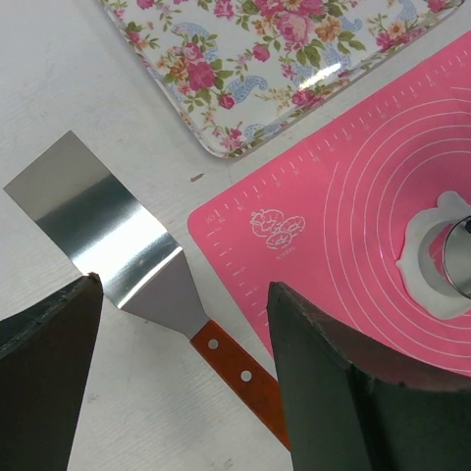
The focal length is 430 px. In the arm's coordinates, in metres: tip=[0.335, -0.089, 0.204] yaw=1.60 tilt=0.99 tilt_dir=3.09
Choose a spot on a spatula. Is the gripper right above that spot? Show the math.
Spatula: pixel (117, 242)
Going straight down, the gripper lands at: (164, 286)
Offset right in the image ~ -0.038 m
Offset up in the image ~ 0.034 m
Image right, in the arm's axes = (cos(yaw), sin(yaw)) = (cos(1.60), sin(1.60)) = (-0.029, 1.000)
Image up, in the arm's axes = (-sin(yaw), cos(yaw)) = (-1.000, -0.029)
Move = offset right * image right + offset up * image up = -0.038 * (-0.029, 1.000) + 0.034 * (-1.000, -0.029) = (-0.033, -0.039) m
Goal = tip + move = (0.335, -0.089) + (-0.033, -0.039) = (0.302, -0.128) m
Distance to move = sqrt((-0.033)**2 + (-0.039)**2) = 0.051 m
Lined up (within 0.02 m)? 0.051 >= 0.02, so no
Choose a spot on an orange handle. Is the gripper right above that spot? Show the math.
Orange handle: pixel (249, 380)
Going straight down, the gripper lands at: (164, 286)
Offset right in the image ~ 0.053 m
Offset up in the image ~ -0.060 m
Image right, in the arm's axes = (cos(yaw), sin(yaw)) = (cos(1.60), sin(1.60)) = (-0.029, 1.000)
Image up, in the arm's axes = (-sin(yaw), cos(yaw)) = (-1.000, -0.029)
Move = offset right * image right + offset up * image up = 0.053 * (-0.029, 1.000) + (-0.060) * (-1.000, -0.029) = (0.058, 0.055) m
Goal = tip + move = (0.335, -0.089) + (0.058, 0.055) = (0.393, -0.034) m
Distance to move = sqrt(0.058**2 + 0.055**2) = 0.080 m
Lined up (within 0.02 m)? 0.080 >= 0.02, so no
